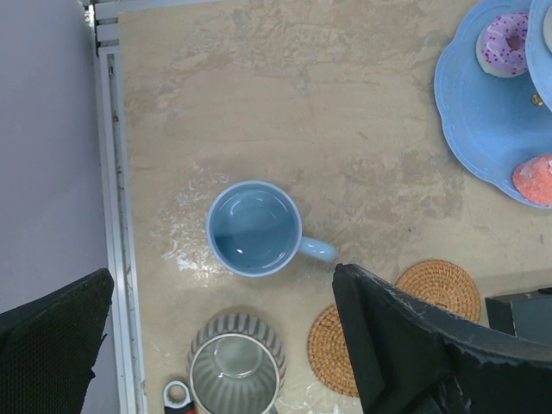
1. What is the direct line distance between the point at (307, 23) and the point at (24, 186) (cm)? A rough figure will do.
approximately 36 centimeters
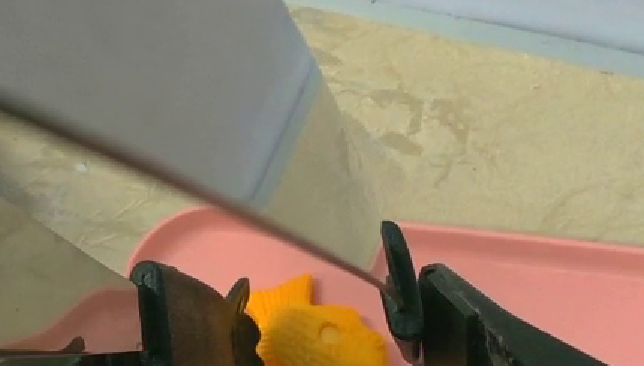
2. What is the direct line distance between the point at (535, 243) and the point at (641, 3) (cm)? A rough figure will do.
approximately 14 centimeters
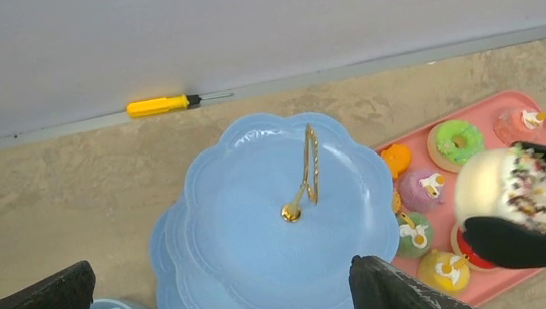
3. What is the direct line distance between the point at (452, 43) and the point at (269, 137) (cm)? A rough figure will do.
approximately 46 centimeters
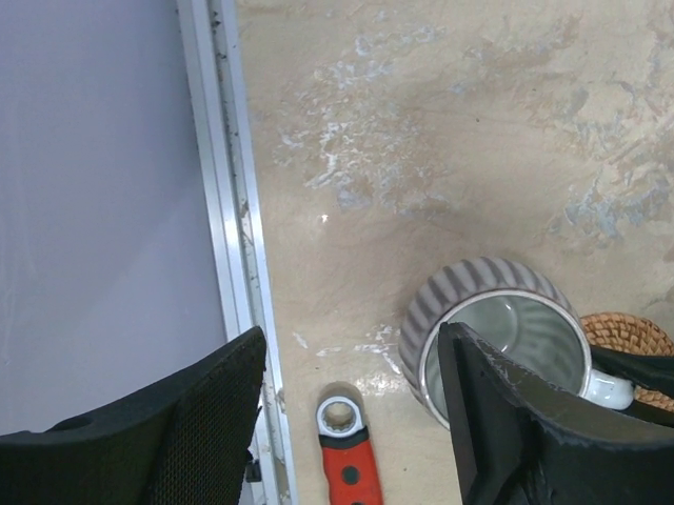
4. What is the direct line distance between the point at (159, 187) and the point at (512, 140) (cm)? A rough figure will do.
approximately 22 centimeters
